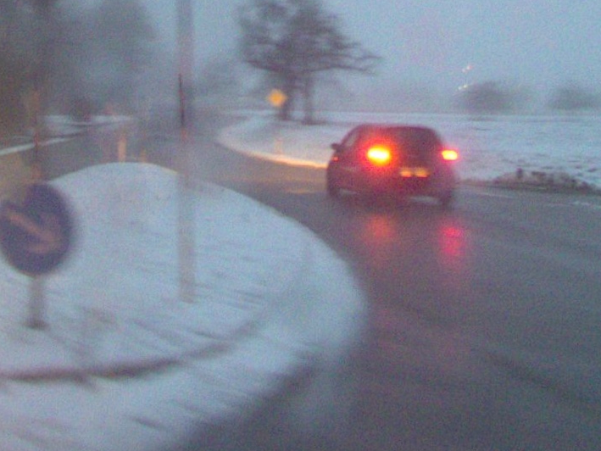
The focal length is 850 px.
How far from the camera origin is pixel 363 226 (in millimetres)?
13443

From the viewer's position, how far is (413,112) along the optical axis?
47.4 feet

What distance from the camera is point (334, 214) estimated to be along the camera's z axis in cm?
1511

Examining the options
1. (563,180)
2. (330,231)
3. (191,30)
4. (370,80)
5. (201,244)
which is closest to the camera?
(191,30)

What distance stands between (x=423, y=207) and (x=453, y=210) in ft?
1.65

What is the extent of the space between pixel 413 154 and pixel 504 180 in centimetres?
870

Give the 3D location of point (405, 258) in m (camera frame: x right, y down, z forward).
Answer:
(1.17, 0.35, 10.10)

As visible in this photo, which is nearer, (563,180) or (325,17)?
(563,180)

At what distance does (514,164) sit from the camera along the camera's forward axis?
26895mm

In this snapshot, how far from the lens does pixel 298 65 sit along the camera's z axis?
5177 centimetres

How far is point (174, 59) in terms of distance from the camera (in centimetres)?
610

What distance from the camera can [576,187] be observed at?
21.2 metres

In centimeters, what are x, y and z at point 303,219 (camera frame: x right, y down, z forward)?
(1, -9, 1401)

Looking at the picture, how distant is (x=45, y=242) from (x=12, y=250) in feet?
1.83

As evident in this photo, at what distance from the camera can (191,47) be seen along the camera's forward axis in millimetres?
6083

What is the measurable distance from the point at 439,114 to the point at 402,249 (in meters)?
4.23

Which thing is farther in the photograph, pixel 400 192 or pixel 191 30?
pixel 400 192

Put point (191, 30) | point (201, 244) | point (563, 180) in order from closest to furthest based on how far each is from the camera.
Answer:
point (191, 30), point (201, 244), point (563, 180)

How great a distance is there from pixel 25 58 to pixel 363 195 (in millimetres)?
51577

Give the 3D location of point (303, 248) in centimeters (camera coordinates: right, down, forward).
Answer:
(2, 24, 960)

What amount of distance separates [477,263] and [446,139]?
4952 mm

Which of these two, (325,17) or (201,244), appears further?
(325,17)

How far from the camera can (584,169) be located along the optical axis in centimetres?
2504
